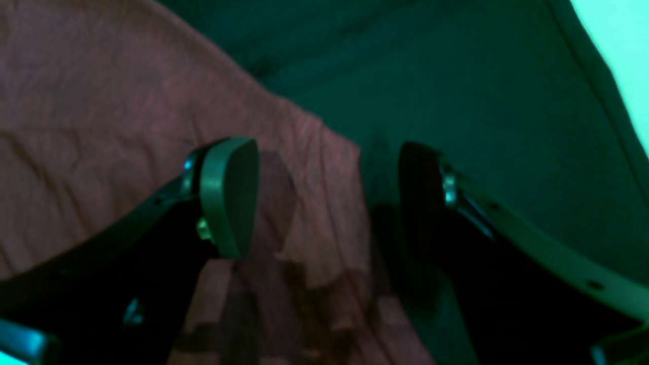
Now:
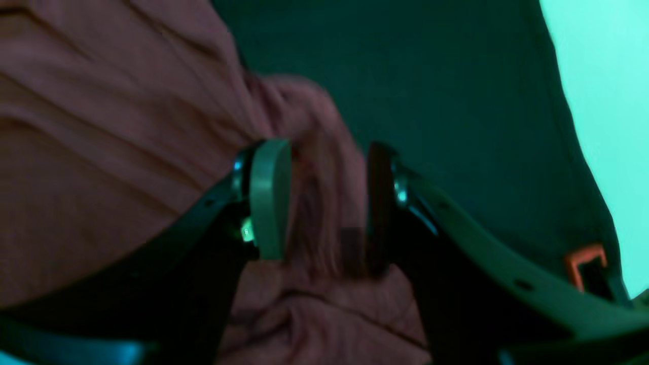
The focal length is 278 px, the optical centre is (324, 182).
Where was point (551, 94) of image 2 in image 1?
[613, 133]
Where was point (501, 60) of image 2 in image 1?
[522, 96]
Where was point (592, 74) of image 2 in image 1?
out of view
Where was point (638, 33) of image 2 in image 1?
out of view
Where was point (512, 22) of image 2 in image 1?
[527, 36]
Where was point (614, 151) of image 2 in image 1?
out of view
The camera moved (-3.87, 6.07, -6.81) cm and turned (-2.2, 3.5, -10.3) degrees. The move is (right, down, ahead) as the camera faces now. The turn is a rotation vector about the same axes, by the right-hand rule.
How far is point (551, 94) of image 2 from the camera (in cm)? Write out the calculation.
In image 1: (613, 133)
Lens distortion: small
With the camera's turn undone = (613, 133) rotated by (2.2, -3.5, 10.3) degrees = (585, 173)
Disparity in y = 173 - 94 = 79 px
Pixels from centre = 173 - 182 = -9 px
Depth = (focal length * move down - pixels from centre * move ahead) / disparity = (278 * 6.07 - (-9) * (-6.81)) / 79 = (1687.46 - 61.29) / 79 = 1626.17 / 79 = 20.6 cm
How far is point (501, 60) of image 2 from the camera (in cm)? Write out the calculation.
In image 1: (522, 96)
Lens distortion: small
With the camera's turn undone = (522, 96) rotated by (2.2, -3.5, 10.3) degrees = (512, 122)
Disparity in y = 122 - 60 = 62 px
Pixels from centre = 122 - 182 = -60 px
Depth = (focal length * move down - pixels from centre * move ahead) / disparity = (278 * 6.07 - (-60) * (-6.81)) / 62 = (1687.46 - 408.6) / 62 = 1278.86 / 62 = 20.6 cm
